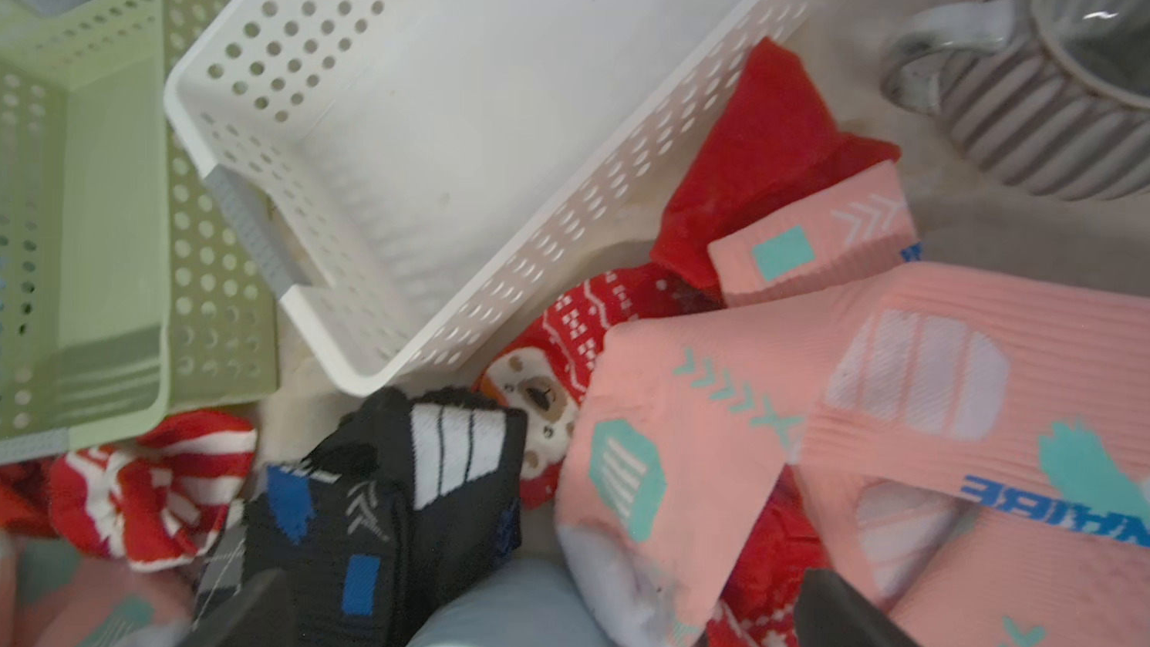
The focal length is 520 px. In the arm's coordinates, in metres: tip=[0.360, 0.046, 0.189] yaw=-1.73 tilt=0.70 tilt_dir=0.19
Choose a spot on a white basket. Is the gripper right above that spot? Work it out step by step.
White basket: pixel (508, 11)
Where the gripper would land: (639, 473)
Gap right in the picture ≈ -0.077 m
Gap up in the picture ≈ 0.245 m
Picture right, in the arm's axes = (cos(yaw), sin(yaw)) = (cos(-1.73), sin(-1.73)) = (-0.159, -0.987)
Picture up, in the arm's axes = (-sin(yaw), cos(yaw)) = (0.987, -0.159)
Move = gap right · picture right + gap up · picture up = -0.077 · (-0.159, -0.987) + 0.245 · (0.987, -0.159) = (0.254, 0.037) m
New position = tip + move = (0.360, 0.046) + (0.254, 0.037) = (0.614, 0.083) m
Length of the move = √(0.254² + 0.037²) = 0.257 m
Lined up (within 0.02 m)? 0.257 ≥ 0.02, so no
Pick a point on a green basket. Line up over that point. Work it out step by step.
Green basket: pixel (87, 309)
Where the gripper would land: (639, 473)
Gap right in the picture ≈ -0.399 m
Gap up in the picture ≈ 0.084 m
Picture right, in the arm's axes = (cos(yaw), sin(yaw)) = (cos(-1.73), sin(-1.73)) = (-0.159, -0.987)
Picture up, in the arm's axes = (-sin(yaw), cos(yaw)) = (0.987, -0.159)
Move = gap right · picture right + gap up · picture up = -0.399 · (-0.159, -0.987) + 0.084 · (0.987, -0.159) = (0.146, 0.380) m
New position = tip + move = (0.360, 0.046) + (0.146, 0.380) = (0.506, 0.426) m
Length of the move = √(0.146² + 0.380²) = 0.407 m
Lined up to begin with (within 0.02 m)? 0.407 ≥ 0.02, so no
